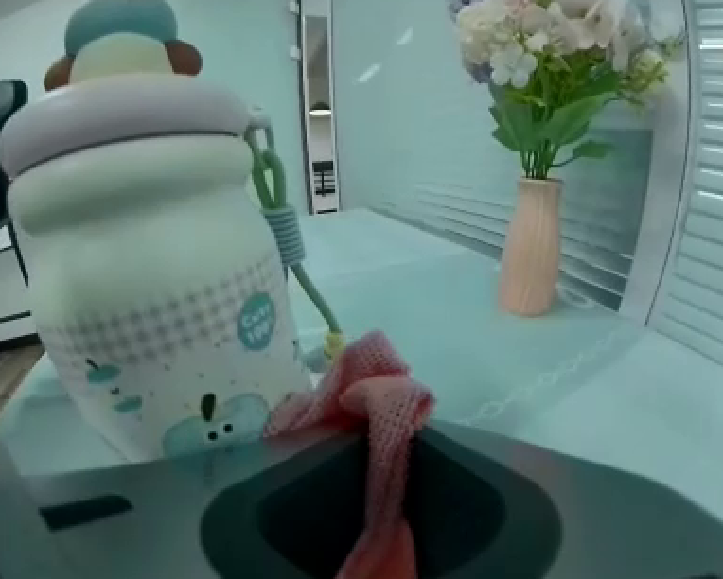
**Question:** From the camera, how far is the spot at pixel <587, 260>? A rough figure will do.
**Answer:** Around 29 cm.

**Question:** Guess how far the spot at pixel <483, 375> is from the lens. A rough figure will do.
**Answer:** Close to 19 cm.

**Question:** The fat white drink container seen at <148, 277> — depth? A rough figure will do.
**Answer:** The depth is 5 cm.

